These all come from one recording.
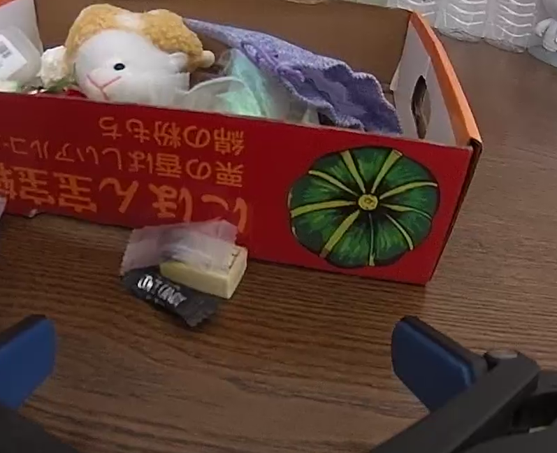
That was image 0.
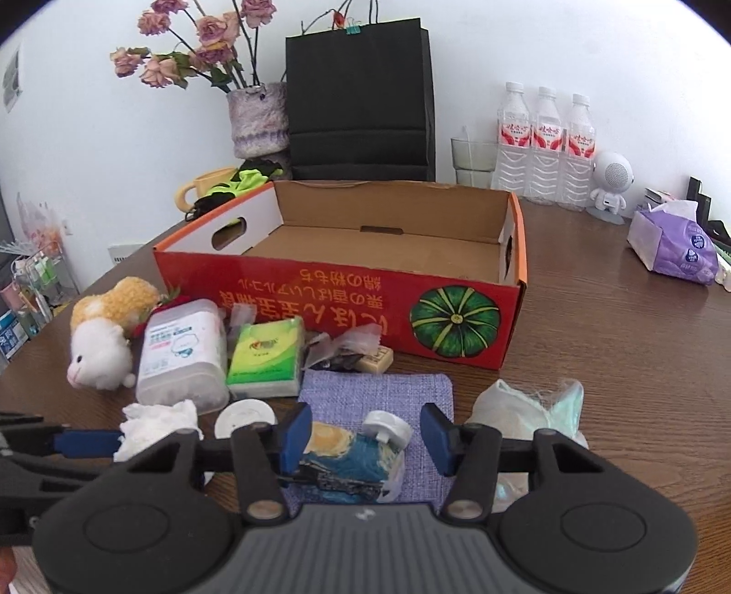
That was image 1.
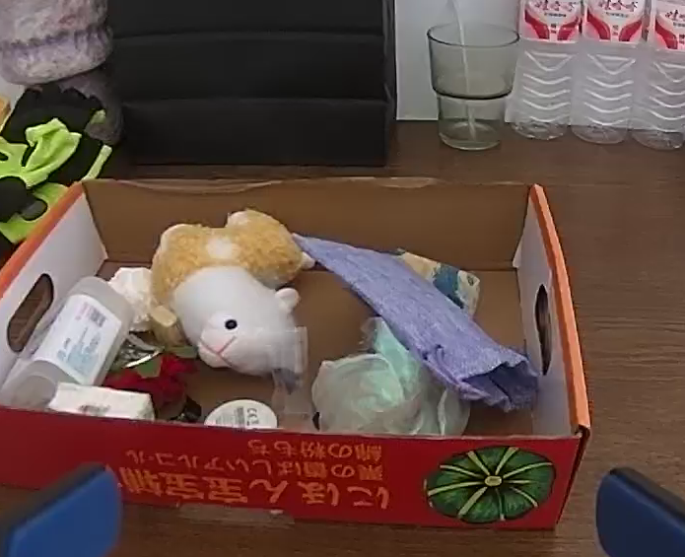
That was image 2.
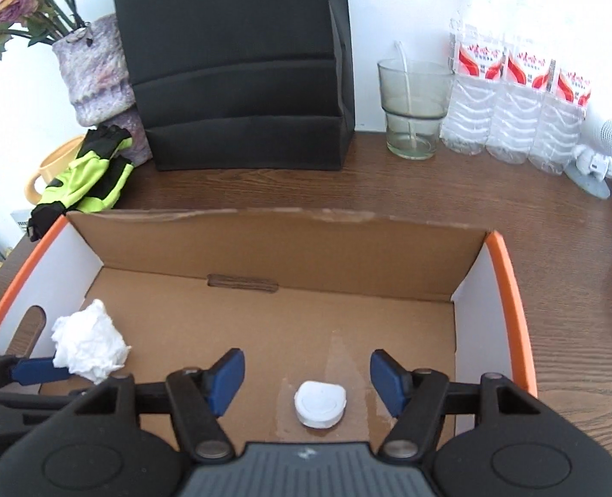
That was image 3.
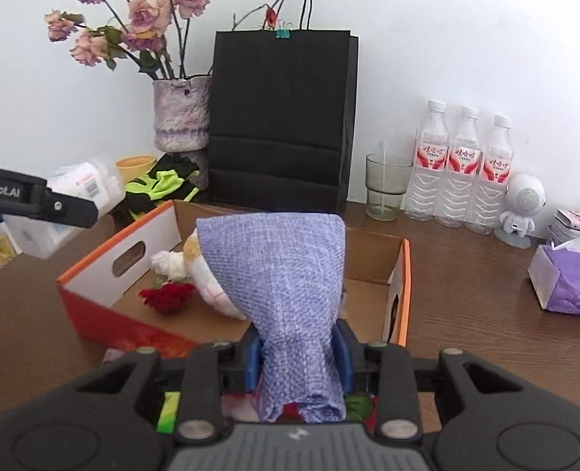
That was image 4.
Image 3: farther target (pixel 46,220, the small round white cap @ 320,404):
pixel 46,220
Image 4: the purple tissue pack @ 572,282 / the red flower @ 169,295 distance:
0.512 m
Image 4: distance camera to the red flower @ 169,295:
0.347 m
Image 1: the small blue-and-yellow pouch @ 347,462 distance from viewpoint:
0.162 m
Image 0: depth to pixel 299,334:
0.199 m
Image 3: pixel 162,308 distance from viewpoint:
0.230 m
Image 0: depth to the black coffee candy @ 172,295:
0.197 m
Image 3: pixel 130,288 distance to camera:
0.247 m
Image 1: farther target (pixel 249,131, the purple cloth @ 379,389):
pixel 249,131
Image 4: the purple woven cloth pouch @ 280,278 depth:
0.142 m
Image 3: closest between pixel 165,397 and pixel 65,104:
pixel 165,397
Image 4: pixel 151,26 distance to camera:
0.458 m
